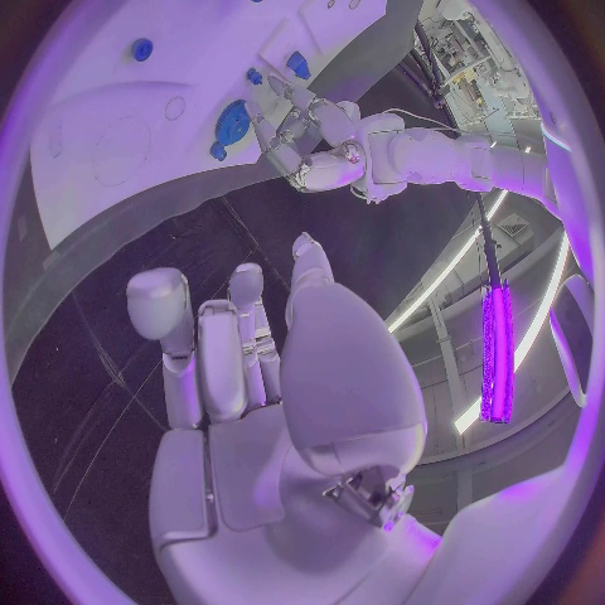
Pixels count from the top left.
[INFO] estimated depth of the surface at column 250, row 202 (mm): 812
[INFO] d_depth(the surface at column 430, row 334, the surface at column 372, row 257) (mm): 1402
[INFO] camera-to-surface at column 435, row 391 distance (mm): 1792
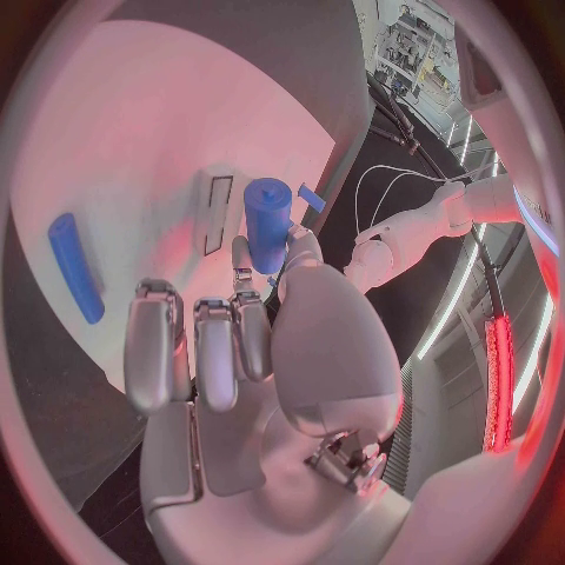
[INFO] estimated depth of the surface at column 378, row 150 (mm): 501
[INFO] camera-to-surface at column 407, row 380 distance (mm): 1369
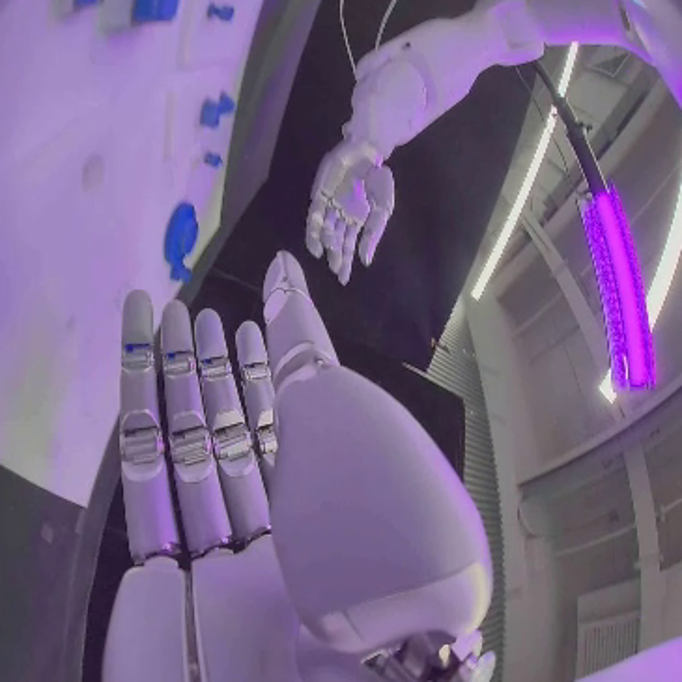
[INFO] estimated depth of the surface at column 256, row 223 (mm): 841
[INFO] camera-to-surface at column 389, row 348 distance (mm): 1269
